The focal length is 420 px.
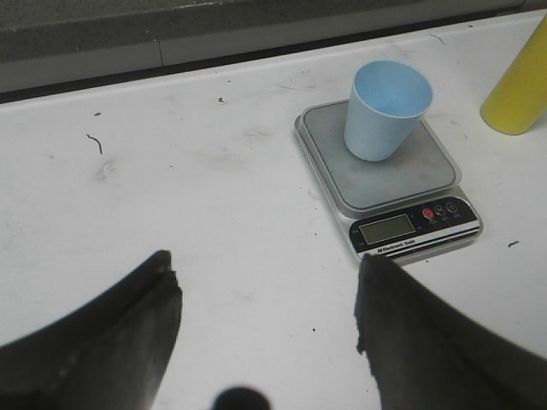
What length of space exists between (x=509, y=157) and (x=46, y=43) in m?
0.549

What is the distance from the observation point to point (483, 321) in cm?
40.1

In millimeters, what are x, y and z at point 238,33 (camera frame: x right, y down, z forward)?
(-45, -194, 536)

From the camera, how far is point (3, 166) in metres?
0.448

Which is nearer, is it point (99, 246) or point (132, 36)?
point (99, 246)

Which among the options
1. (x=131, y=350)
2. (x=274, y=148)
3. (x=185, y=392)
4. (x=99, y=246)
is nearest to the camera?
(x=131, y=350)

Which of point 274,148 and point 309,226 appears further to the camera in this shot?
point 274,148

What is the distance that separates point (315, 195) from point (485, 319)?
0.667 feet

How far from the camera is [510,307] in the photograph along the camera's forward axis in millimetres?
411

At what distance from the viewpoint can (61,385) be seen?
6.3 cm

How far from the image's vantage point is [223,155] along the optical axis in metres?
0.482

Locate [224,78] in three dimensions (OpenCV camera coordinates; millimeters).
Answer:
(-65, -142, 551)

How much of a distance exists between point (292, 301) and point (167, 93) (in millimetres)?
301

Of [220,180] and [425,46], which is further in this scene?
[425,46]

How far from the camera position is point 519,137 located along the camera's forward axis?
1.766ft

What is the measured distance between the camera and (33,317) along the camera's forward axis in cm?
36.8

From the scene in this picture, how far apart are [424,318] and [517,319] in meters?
0.393

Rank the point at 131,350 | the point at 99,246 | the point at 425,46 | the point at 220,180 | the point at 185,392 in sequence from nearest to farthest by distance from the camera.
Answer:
the point at 131,350, the point at 185,392, the point at 99,246, the point at 220,180, the point at 425,46

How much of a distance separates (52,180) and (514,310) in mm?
483

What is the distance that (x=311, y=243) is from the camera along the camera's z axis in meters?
0.430

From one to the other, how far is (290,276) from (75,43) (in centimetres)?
34.2

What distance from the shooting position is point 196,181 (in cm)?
45.9

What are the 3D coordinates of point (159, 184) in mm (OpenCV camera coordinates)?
(-124, -1, 453)
